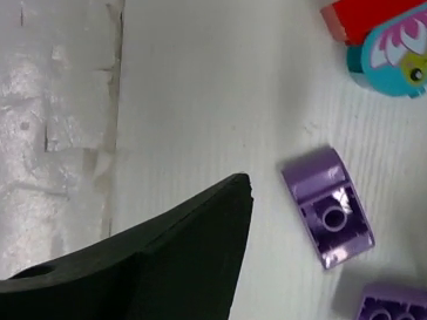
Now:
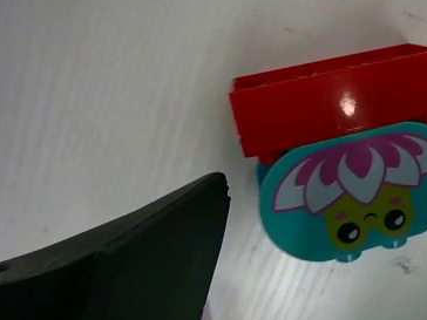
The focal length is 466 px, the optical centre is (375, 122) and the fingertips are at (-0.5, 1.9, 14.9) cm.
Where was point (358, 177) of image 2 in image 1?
[413, 38]
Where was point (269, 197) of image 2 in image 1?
[367, 61]
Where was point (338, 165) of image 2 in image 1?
[400, 34]
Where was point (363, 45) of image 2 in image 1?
out of view
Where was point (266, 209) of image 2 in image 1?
[367, 68]
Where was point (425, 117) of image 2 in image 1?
out of view
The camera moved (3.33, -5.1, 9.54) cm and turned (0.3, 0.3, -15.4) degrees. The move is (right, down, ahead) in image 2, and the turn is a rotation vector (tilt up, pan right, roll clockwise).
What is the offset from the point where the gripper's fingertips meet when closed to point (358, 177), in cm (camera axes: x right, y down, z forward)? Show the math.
Match in image 1: (413, 38)
Lens distortion: small
Without the rotation = (413, 38) rotated by (-0.3, -0.3, 15.4) degrees = (431, 53)
Shift in y = 53 - 177 = -124 px
Pixels from centre = 53 - 122 = -69 px
Depth = (focal length * move down - pixels from centre * move ahead) / shift = (466 * (-5.1) - (-69) * 9.54) / (-124) = (-2376.6 - (-658.26)) / (-124) = -1718.34 / (-124) = 13.9 cm
Right of the camera = (x - centre x) * depth / focal length = (358 - 375) * 13.9 / 466 = -0.5 cm
Down from the camera = (y - centre y) * depth / focal length = (177 - 122) * 13.9 / 466 = 1.6 cm
From the fingertips = (right, down, depth) - fingertips = (-0.5, 1.6, 13.9) - (-0.5, 1.9, 14.9) = (0.0, -0.3, -1.0) cm
Between the fingers? yes
